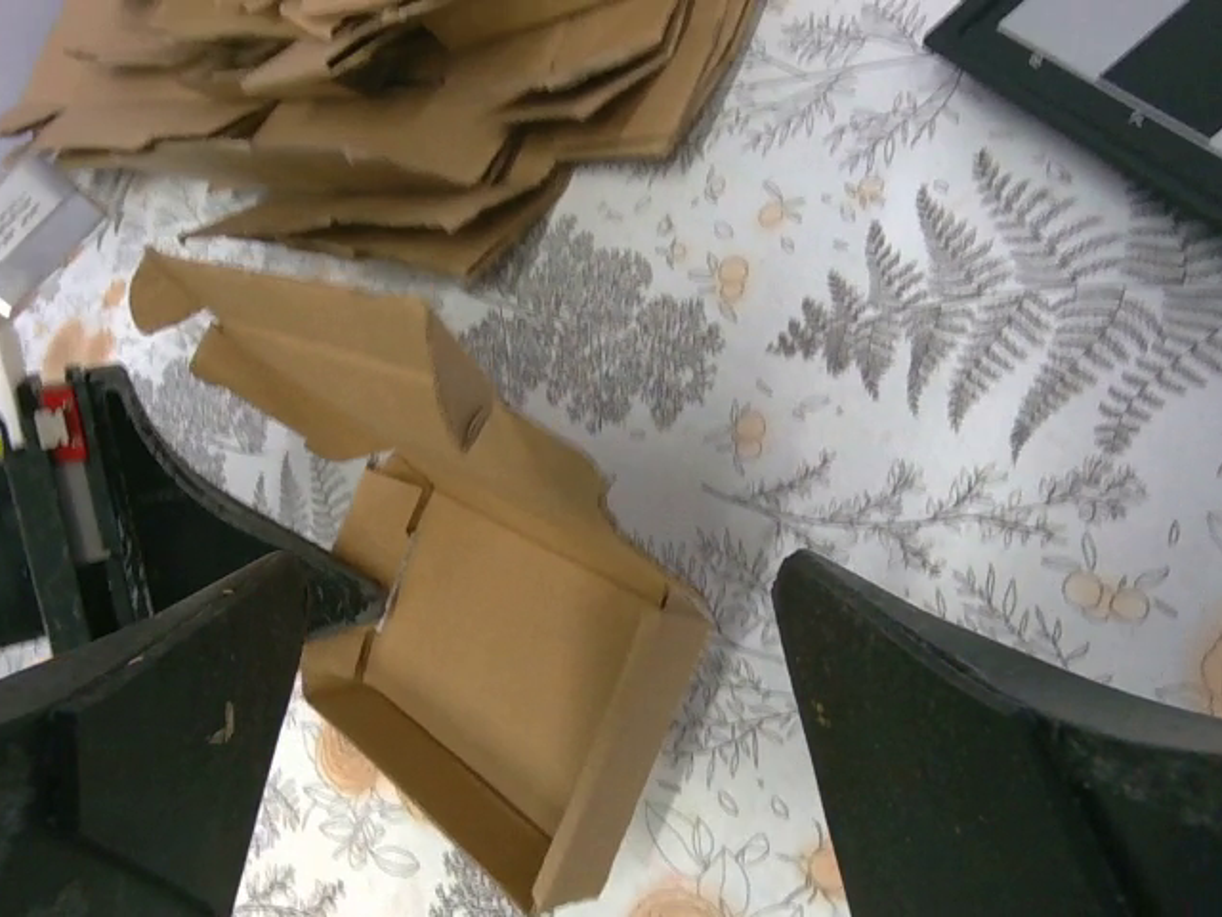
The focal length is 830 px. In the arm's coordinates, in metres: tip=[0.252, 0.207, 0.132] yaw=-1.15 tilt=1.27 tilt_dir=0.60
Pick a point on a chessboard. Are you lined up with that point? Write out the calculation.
Chessboard: pixel (1192, 86)
Where the gripper would land if lowered straight down: (687, 622)
Offset right in the picture ≈ 0.136 m
Offset up in the picture ≈ 0.134 m
Picture right, in the arm's axes = (cos(yaw), sin(yaw)) = (cos(-1.15), sin(-1.15)) = (0.408, -0.913)
Picture up, in the arm's axes = (-sin(yaw), cos(yaw)) = (0.913, 0.408)
Move = offset right × picture right + offset up × picture up = 0.136 × (0.408, -0.913) + 0.134 × (0.913, 0.408) = (0.178, -0.069) m
New position = tip + move = (0.252, 0.207) + (0.178, -0.069) = (0.430, 0.138) m
Distance to move = √(0.178² + (-0.069)²) = 0.191 m
Lined up (within 0.02 m)? 0.191 ≥ 0.02, so no
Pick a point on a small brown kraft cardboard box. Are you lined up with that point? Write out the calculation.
Small brown kraft cardboard box: pixel (505, 692)
Where the gripper would land if lowered straight down: (687, 622)
Offset right in the picture ≈ -0.075 m
Offset up in the picture ≈ -0.011 m
Picture right, in the arm's axes = (cos(yaw), sin(yaw)) = (cos(-1.15), sin(-1.15)) = (0.408, -0.913)
Picture up, in the arm's axes = (-sin(yaw), cos(yaw)) = (0.913, 0.408)
Move = offset right × picture right + offset up × picture up = -0.075 × (0.408, -0.913) + (-0.011) × (0.913, 0.408) = (-0.041, 0.064) m
New position = tip + move = (0.252, 0.207) + (-0.041, 0.064) = (0.211, 0.271) m
Distance to move = √((-0.041)² + 0.064²) = 0.076 m
Lined up (within 0.02 m)? 0.076 ≥ 0.02, so no
